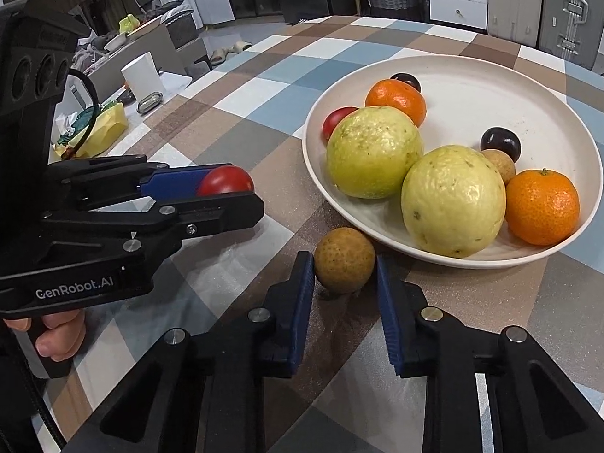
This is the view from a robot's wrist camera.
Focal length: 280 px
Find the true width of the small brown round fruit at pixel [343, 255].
2.6 cm.
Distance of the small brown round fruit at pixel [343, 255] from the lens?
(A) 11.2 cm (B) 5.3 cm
A
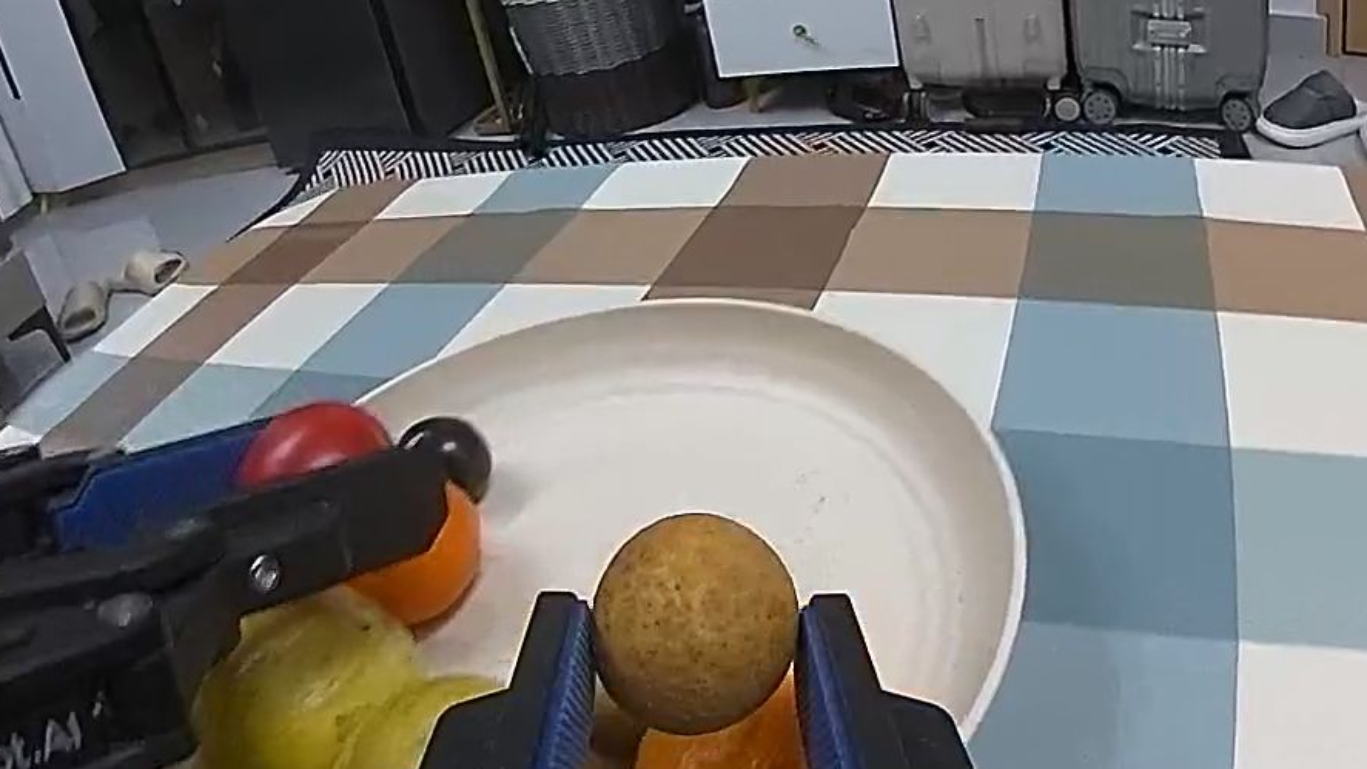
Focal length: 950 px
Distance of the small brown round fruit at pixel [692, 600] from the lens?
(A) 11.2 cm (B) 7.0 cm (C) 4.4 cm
A
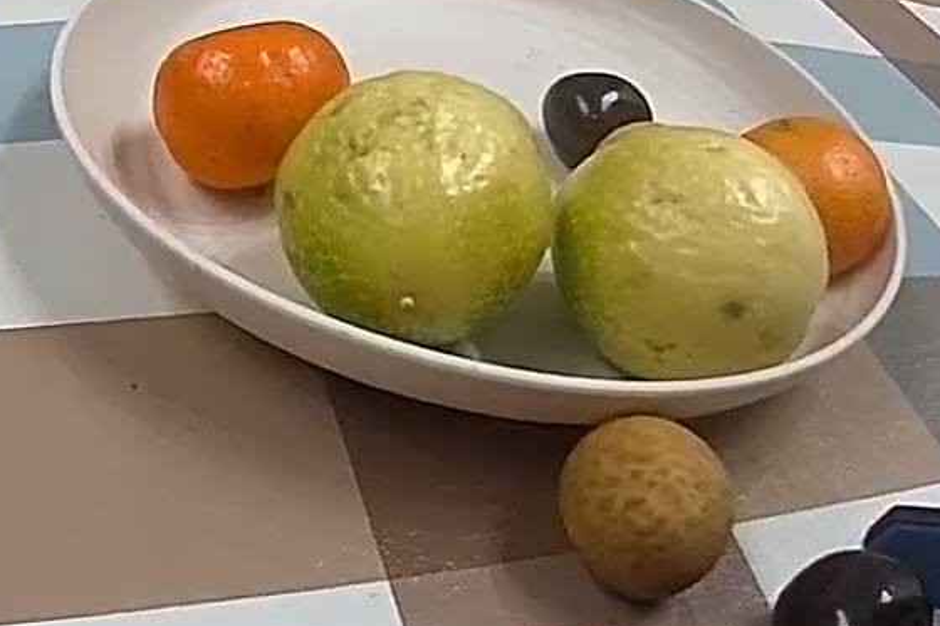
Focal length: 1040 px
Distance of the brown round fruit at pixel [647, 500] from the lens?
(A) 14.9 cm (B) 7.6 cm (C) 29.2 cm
A
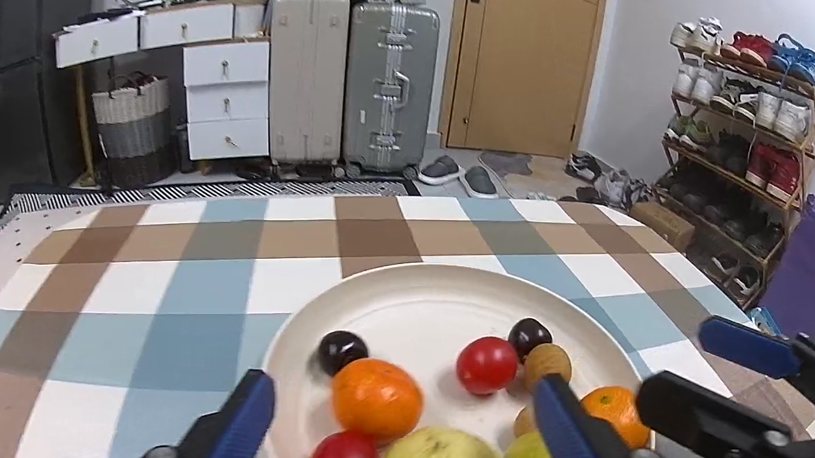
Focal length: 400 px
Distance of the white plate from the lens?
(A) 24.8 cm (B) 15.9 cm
A
